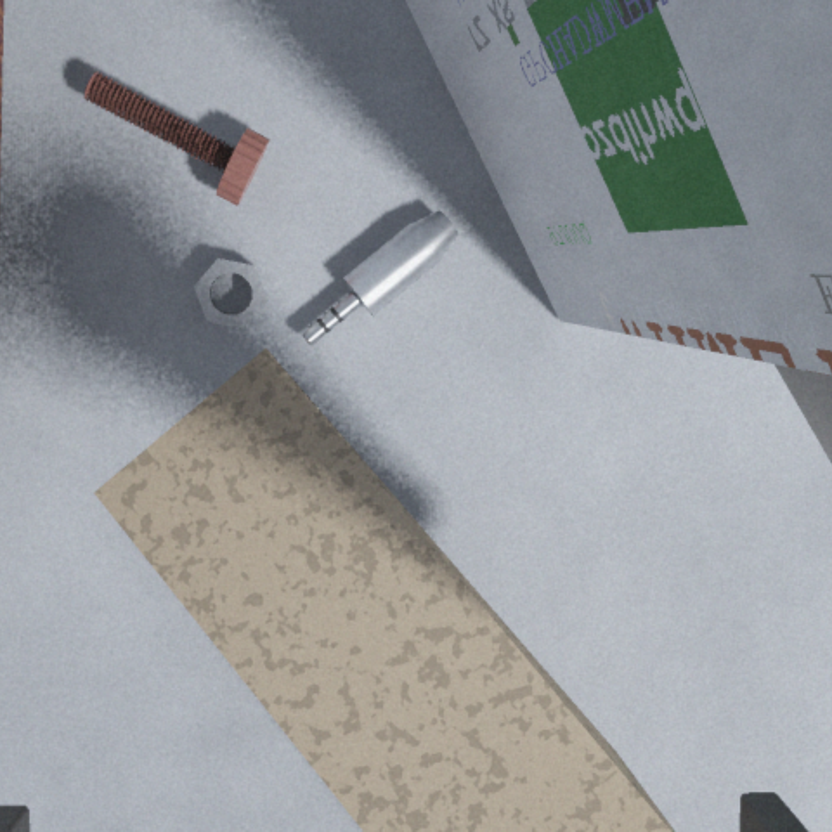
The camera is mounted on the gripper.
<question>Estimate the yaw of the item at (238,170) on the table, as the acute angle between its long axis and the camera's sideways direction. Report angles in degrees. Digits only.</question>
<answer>28</answer>
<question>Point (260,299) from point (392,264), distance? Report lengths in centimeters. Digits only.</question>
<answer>2.7</answer>
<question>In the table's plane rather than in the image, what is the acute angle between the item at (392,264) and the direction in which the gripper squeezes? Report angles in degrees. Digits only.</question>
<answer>38</answer>
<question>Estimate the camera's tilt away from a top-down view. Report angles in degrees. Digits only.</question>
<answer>14</answer>
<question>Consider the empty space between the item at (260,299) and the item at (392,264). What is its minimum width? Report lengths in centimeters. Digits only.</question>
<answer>0.9</answer>
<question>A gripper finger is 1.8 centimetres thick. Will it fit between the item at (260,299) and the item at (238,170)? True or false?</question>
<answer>false</answer>
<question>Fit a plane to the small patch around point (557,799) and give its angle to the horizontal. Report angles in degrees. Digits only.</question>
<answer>19</answer>
